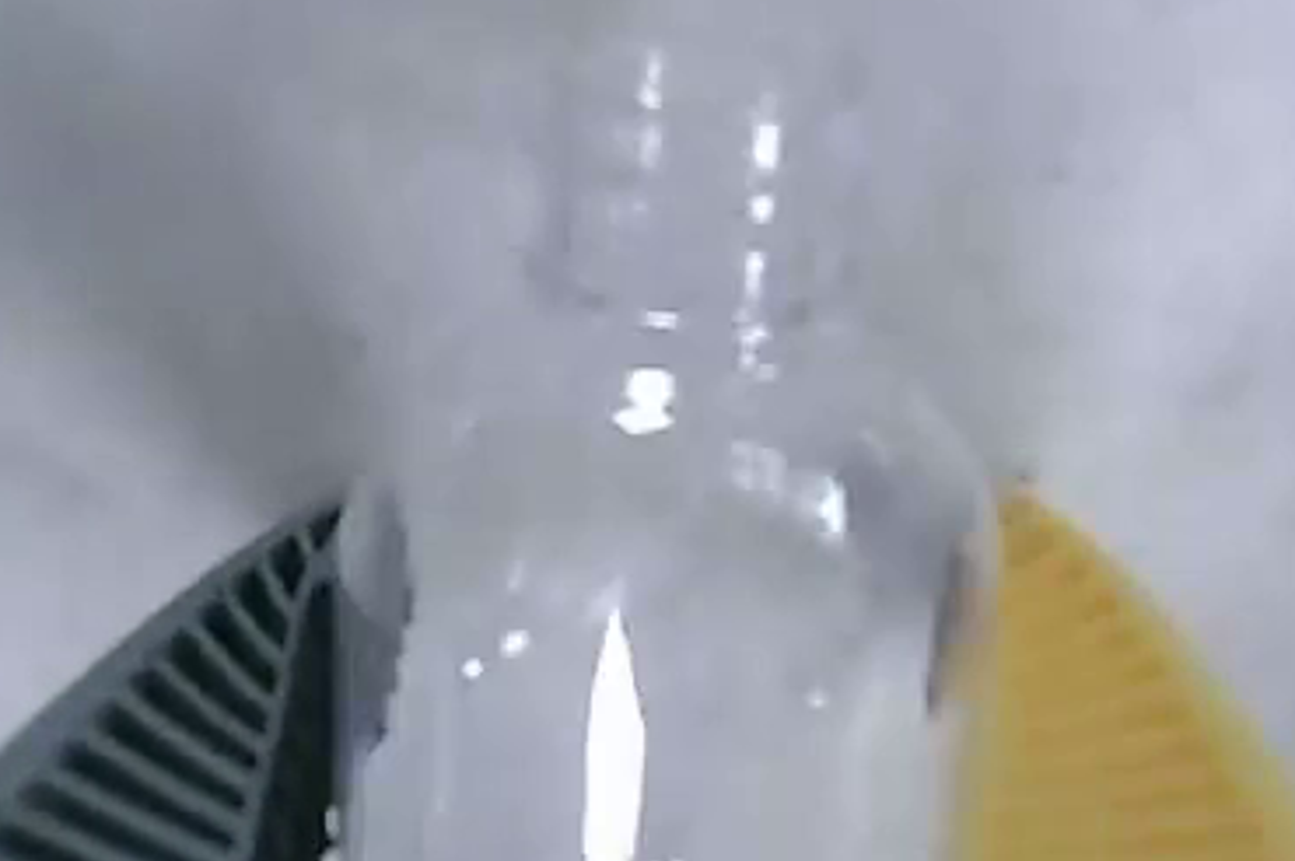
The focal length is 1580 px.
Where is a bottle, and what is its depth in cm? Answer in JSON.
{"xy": [642, 831], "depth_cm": 13.2}
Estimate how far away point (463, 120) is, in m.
0.112
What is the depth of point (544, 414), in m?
0.117
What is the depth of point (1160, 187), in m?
0.116
